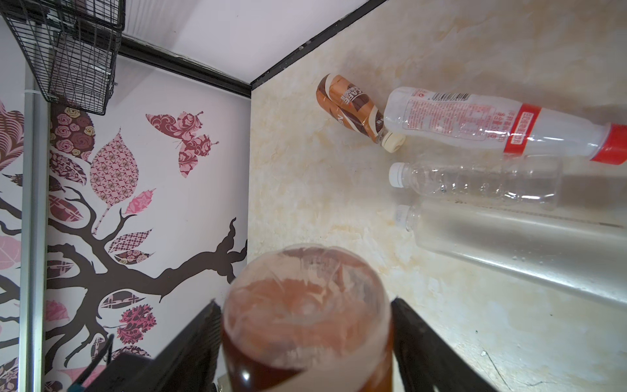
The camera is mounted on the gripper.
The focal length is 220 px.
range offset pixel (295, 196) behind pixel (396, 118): 23.7 cm
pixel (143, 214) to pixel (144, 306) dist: 22.3 cm
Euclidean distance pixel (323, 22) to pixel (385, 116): 30.7 cm
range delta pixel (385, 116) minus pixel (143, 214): -27.7 cm
